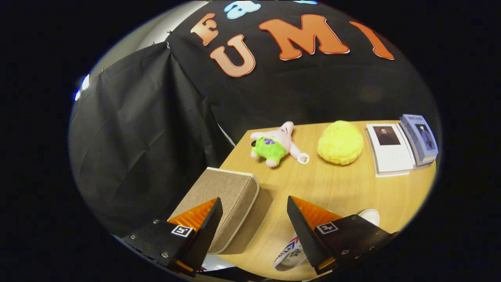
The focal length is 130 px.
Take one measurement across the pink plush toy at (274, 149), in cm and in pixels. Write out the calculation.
Physical span: about 19.0 cm
Endpoints: (252, 157), (294, 143)
Span in pixels = sqrt((294 - 252)^2 + (157 - 143)^2) = 44 px
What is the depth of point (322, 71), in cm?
48.0
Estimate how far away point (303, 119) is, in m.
0.787
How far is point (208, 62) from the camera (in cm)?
70.3
